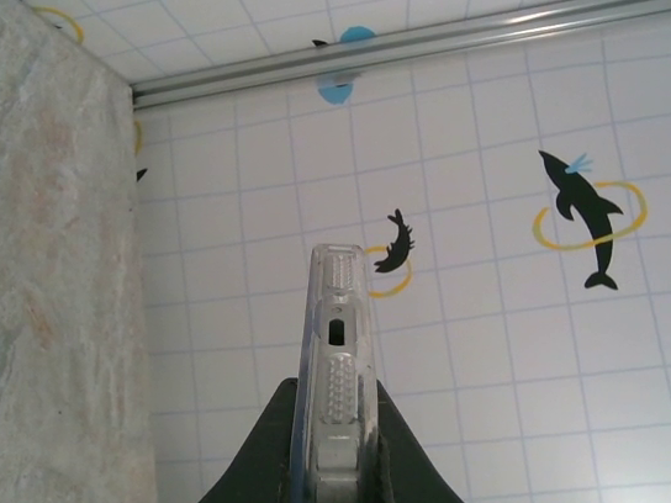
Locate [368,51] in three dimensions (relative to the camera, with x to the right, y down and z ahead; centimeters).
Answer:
(4.3, -26.3, 62.6)

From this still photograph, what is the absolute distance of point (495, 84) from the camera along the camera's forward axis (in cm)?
62.9

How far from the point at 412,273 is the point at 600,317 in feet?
0.760

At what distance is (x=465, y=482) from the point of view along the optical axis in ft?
1.981

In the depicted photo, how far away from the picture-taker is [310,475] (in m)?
0.072

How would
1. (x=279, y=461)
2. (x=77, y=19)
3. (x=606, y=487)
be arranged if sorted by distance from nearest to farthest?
(x=279, y=461), (x=77, y=19), (x=606, y=487)

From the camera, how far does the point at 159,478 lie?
64.9 cm

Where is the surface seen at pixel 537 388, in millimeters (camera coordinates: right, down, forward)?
(247, 168, 601)

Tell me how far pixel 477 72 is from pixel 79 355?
57.7 cm

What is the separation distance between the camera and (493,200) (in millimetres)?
621

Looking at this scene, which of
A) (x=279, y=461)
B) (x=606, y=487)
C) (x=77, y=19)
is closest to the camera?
(x=279, y=461)

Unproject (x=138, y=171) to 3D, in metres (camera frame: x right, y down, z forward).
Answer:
(-0.284, -0.115, 0.685)

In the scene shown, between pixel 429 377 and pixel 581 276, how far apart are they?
0.739 ft

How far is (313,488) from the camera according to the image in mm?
72

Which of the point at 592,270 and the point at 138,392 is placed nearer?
the point at 138,392

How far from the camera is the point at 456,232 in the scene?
62.4 cm

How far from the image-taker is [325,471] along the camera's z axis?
0.234ft

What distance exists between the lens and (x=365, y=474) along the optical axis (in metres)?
0.074

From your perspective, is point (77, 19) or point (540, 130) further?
point (540, 130)

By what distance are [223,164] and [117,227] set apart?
0.178 metres

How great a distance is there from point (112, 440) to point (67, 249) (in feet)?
0.669

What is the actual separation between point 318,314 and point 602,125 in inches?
25.34

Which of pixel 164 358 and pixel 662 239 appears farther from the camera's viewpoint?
pixel 164 358
